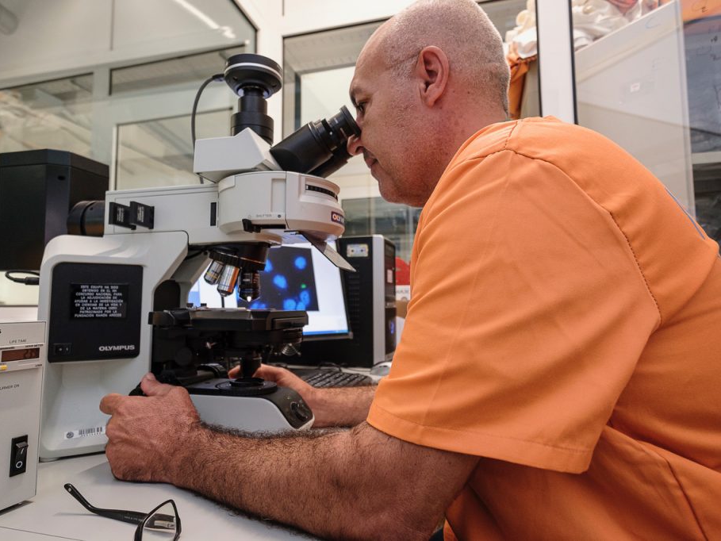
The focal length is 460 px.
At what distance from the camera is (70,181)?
996 millimetres

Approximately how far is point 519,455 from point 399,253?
2.34 meters

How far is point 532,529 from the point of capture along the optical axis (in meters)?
0.49

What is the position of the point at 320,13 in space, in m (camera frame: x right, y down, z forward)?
(-0.22, -1.40, 2.53)

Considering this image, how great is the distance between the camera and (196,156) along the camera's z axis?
834 millimetres

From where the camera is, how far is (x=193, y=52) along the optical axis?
234cm

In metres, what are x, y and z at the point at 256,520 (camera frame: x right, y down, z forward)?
(-0.13, 0.31, 0.57)

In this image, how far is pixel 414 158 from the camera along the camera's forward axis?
896 mm

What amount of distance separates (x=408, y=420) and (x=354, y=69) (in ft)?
2.58

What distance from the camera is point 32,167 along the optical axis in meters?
0.99

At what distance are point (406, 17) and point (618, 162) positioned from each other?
557 millimetres

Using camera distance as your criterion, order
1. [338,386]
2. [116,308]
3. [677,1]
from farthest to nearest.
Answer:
[677,1]
[338,386]
[116,308]

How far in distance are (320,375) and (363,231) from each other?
1.78 metres

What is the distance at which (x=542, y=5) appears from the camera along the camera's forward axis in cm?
174

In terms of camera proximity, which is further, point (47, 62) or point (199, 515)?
point (47, 62)

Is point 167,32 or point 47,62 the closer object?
point 47,62

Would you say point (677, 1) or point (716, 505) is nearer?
point (716, 505)

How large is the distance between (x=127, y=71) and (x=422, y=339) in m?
2.19

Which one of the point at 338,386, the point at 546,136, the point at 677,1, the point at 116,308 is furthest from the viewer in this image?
the point at 677,1

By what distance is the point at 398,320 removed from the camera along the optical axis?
2.17m

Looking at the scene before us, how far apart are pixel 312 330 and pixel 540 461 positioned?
50.7 inches

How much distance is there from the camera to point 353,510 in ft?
1.71

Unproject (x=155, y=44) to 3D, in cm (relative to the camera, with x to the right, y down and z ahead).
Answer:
(-98, -108, 220)
